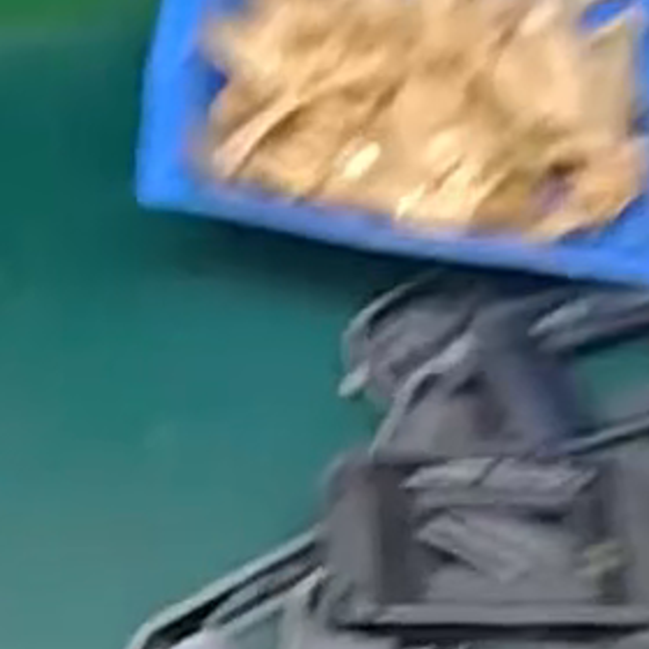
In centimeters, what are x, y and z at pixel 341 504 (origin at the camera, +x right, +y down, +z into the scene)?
(0.3, 3.7, 34.6)

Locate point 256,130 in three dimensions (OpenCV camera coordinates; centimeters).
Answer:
(-1.5, -4.4, 37.0)

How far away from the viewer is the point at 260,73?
1.220ft

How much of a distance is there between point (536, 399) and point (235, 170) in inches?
3.31

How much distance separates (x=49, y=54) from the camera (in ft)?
1.362

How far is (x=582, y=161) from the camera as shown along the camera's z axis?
391 mm

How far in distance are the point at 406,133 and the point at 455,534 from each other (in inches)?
3.64

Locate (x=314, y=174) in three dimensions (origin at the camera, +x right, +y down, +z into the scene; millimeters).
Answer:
(-2, -34, 370)

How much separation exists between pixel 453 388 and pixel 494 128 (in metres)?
0.070

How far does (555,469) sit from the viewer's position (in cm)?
35.4

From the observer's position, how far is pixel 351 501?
0.346 metres

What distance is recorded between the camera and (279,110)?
0.372m

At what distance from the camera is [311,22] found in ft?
1.226

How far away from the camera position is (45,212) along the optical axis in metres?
0.392

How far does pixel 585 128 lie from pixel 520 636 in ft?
0.400

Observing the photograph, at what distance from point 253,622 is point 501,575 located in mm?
53

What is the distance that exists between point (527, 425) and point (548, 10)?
0.365 feet

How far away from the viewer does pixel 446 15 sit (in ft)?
1.314
